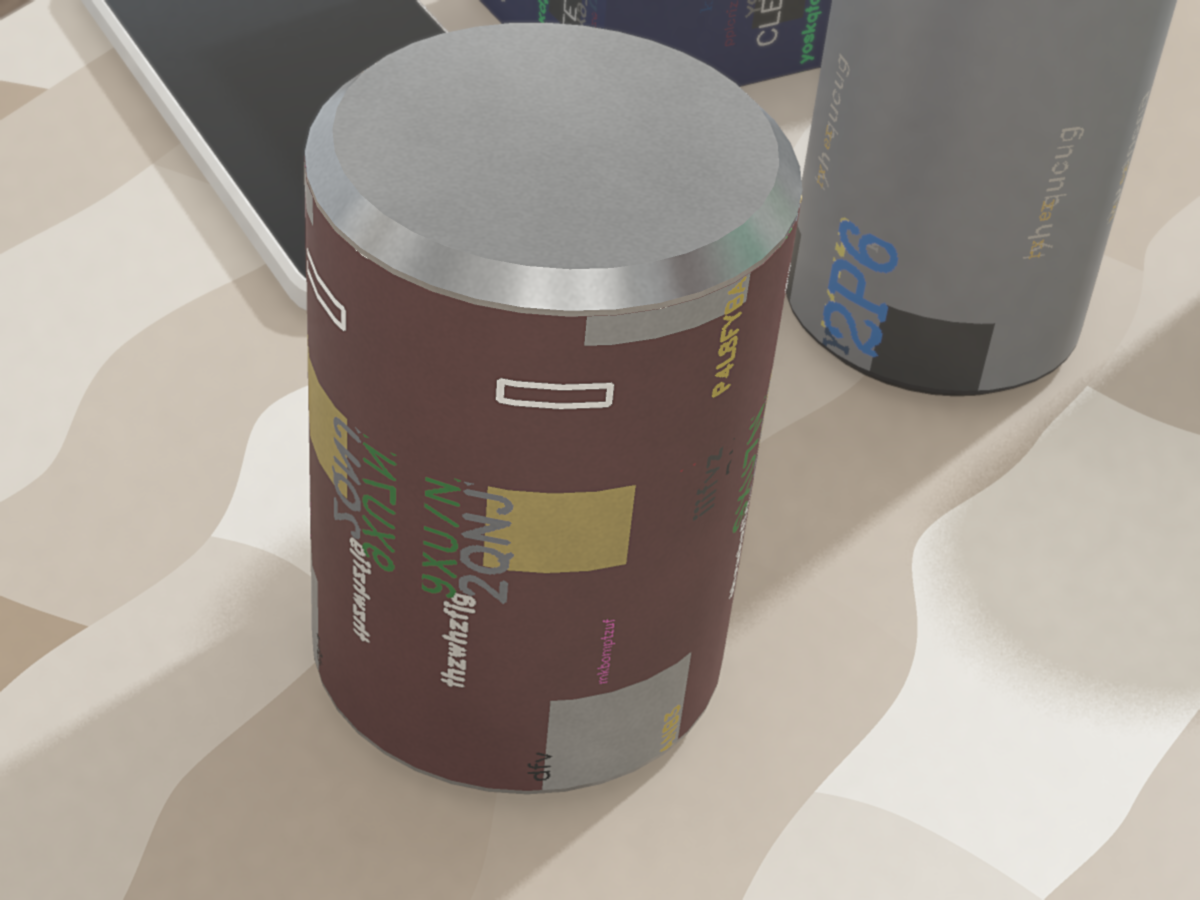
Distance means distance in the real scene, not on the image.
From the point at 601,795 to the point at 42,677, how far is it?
0.100 metres

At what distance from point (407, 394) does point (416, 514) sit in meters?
0.023

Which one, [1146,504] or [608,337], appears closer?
[608,337]

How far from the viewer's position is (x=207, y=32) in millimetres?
521

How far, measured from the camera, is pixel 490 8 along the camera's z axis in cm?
55.3

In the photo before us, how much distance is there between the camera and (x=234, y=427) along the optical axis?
0.423m

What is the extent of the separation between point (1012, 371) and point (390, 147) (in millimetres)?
182

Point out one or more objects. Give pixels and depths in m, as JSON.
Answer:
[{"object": "can", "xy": [536, 394], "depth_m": 0.296}]

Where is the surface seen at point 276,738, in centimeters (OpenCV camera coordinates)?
(-5.6, 5.0, 36.3)

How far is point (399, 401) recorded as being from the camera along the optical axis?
1.000 feet

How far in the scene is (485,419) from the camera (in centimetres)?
30.0

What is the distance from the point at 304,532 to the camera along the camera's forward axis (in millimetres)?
402

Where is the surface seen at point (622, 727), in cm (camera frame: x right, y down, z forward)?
(0.4, 4.6, 34.8)

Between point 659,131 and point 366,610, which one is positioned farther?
point 366,610

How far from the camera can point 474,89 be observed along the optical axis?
1.047 feet

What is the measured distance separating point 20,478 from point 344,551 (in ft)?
0.332

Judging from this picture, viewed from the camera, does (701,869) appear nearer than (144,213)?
Yes

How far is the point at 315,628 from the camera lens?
36.4 cm
